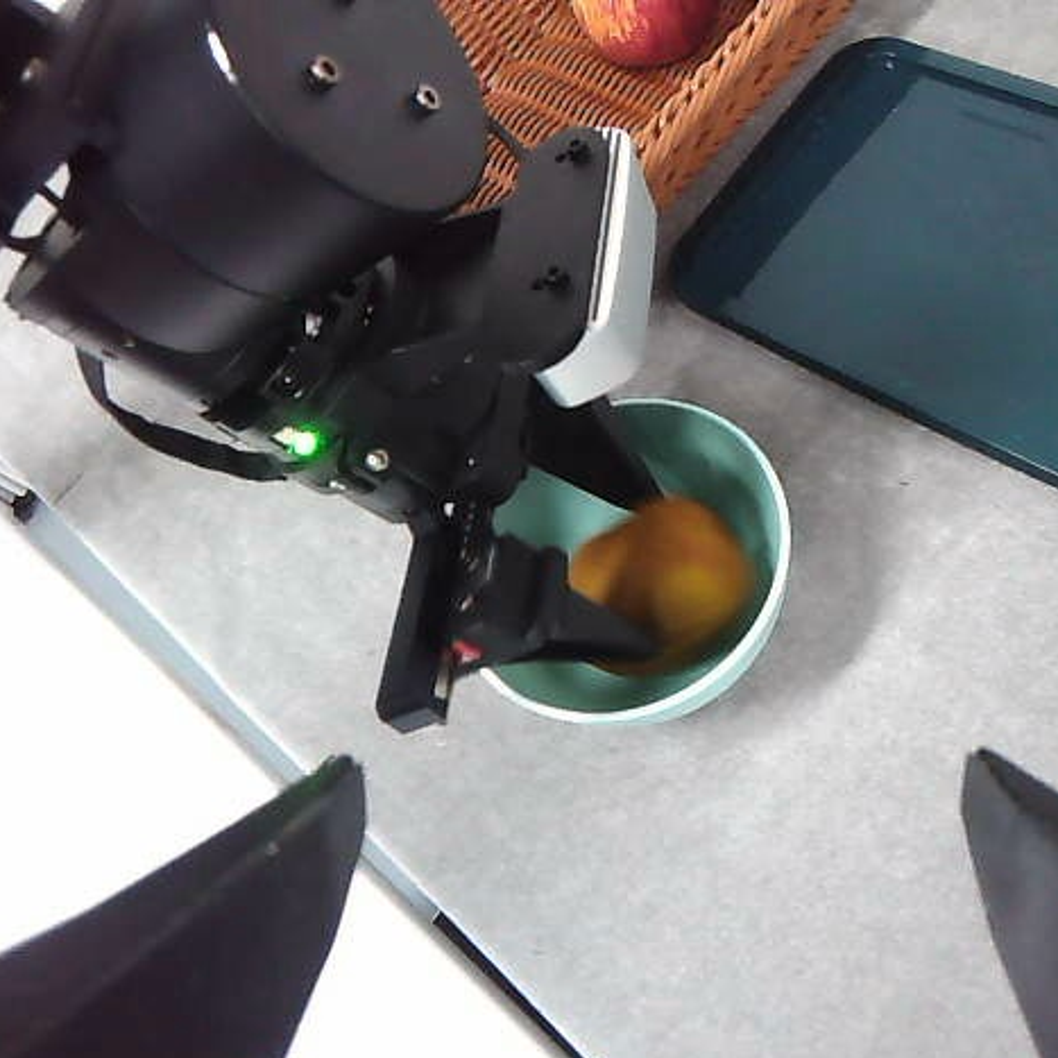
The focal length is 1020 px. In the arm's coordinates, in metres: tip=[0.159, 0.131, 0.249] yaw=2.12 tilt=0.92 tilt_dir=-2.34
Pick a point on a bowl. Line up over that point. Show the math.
Bowl: pixel (748, 510)
Spot straight below the gripper: (889, 991)
Offset right in the picture ~ -0.030 m
Offset up in the picture ~ 0.154 m
Picture right, in the arm's axes = (cos(yaw), sin(yaw)) = (cos(2.12), sin(2.12)) = (-0.522, 0.853)
Picture up, in the arm's axes = (-sin(yaw), cos(yaw)) = (-0.853, -0.522)
Move = offset right * picture right + offset up * picture up = -0.030 * (-0.522, 0.853) + 0.154 * (-0.853, -0.522) = (-0.116, -0.106) m
Goal = tip + move = (0.159, 0.131) + (-0.116, -0.106) = (0.043, 0.025) m
Distance to move = sqrt((-0.116)**2 + (-0.106)**2) = 0.157 m
Lined up before moving (within 0.02 m)? 0.157 >= 0.02, so no
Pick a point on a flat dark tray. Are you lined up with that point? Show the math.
Flat dark tray: pixel (1031, 282)
Spot straight below the gripper: (889, 991)
Offset right in the picture ~ 0.081 m
Offset up in the picture ~ 0.254 m
Picture right, in the arm's axes = (cos(yaw), sin(yaw)) = (cos(2.12), sin(2.12)) = (-0.522, 0.853)
Picture up, in the arm's axes = (-sin(yaw), cos(yaw)) = (-0.853, -0.522)
Move = offset right * picture right + offset up * picture up = 0.081 * (-0.522, 0.853) + 0.254 * (-0.853, -0.522) = (-0.259, -0.063) m
Goal = tip + move = (0.159, 0.131) + (-0.259, -0.063) = (-0.100, 0.068) m
Distance to move = sqrt((-0.259)**2 + (-0.063)**2) = 0.267 m
Lined up (within 0.02 m)? 0.267 >= 0.02, so no
